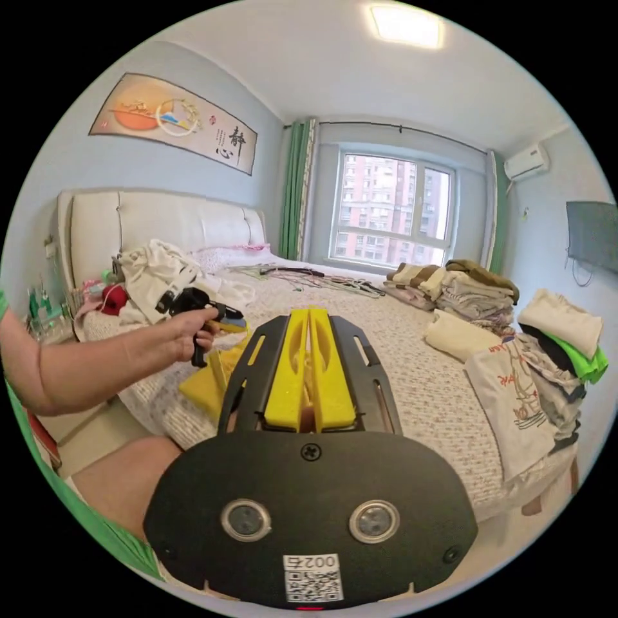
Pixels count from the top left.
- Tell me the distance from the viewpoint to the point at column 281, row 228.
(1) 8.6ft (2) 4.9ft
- 1
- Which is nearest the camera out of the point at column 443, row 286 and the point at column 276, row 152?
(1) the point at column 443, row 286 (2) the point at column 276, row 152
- 1
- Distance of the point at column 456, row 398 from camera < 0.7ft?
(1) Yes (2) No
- 2
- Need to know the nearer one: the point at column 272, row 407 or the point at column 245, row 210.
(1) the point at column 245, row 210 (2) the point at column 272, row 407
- 2
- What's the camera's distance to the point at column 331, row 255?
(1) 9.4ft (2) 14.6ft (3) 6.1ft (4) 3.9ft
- 1
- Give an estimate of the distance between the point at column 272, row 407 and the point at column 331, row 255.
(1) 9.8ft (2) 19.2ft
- 1
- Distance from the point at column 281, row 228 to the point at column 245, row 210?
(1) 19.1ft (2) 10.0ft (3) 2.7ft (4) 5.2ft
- 3
